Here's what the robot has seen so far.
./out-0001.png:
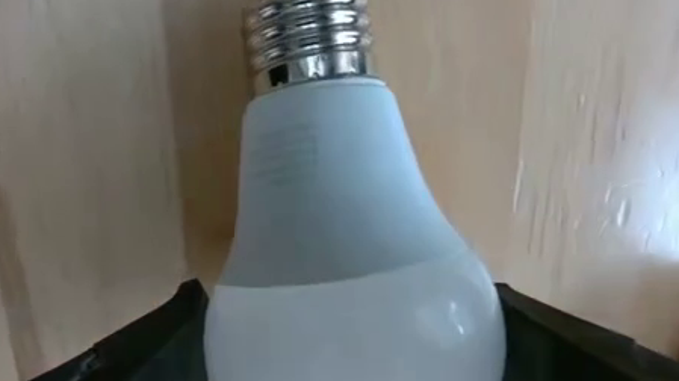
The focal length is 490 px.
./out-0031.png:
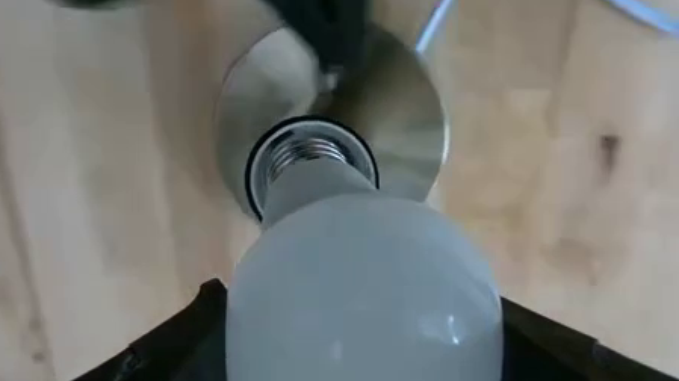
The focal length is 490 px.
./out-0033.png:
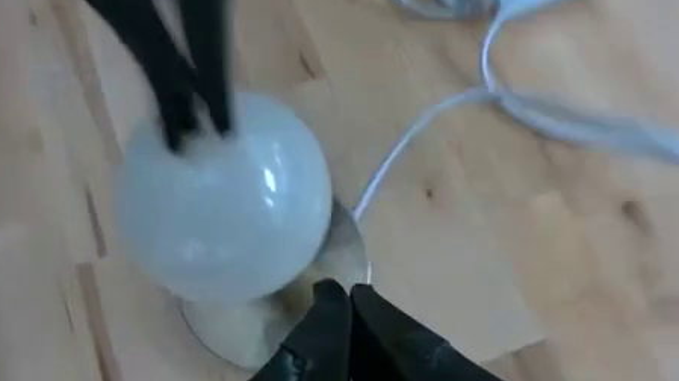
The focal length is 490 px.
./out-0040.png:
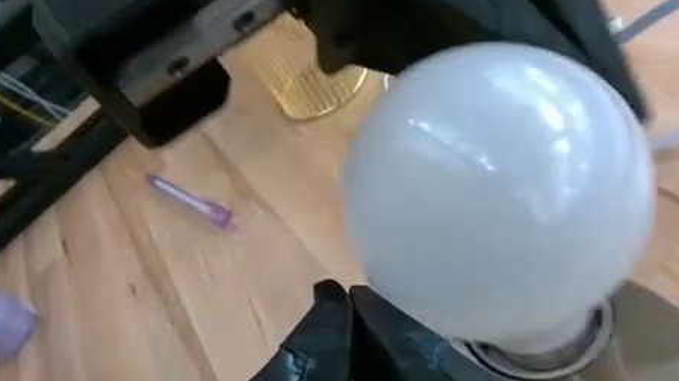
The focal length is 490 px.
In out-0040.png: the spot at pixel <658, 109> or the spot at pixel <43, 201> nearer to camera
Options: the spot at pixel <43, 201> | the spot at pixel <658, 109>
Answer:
the spot at pixel <658, 109>
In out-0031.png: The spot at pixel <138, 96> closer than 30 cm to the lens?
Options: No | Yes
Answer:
Yes
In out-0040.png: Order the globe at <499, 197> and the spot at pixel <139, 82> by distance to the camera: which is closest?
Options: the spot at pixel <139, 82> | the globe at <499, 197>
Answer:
the globe at <499, 197>
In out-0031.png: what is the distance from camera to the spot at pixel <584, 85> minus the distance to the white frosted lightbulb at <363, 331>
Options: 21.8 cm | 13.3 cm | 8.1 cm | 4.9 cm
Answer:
13.3 cm
